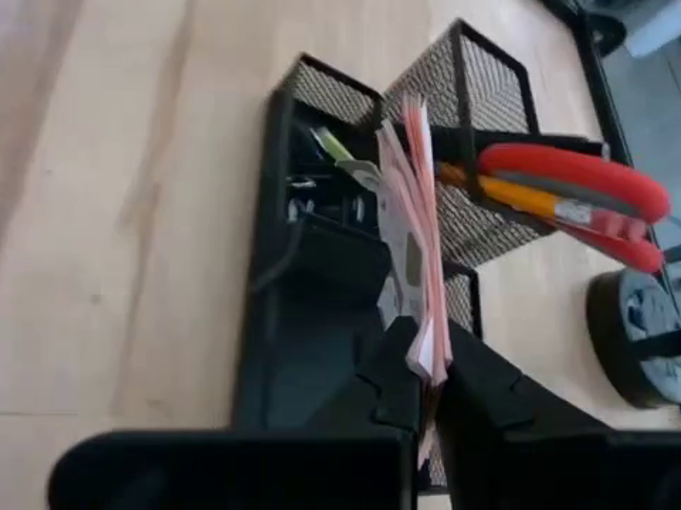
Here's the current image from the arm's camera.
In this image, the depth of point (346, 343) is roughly 236 millimeters.
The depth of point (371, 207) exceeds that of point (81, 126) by 39 millimeters.
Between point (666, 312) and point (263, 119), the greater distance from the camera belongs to point (666, 312).
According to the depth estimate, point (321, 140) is 244 millimeters from the camera.
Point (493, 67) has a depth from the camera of 232 millimeters.
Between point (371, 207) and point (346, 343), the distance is 72 millimeters.
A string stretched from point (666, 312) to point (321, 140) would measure 374 millimeters.
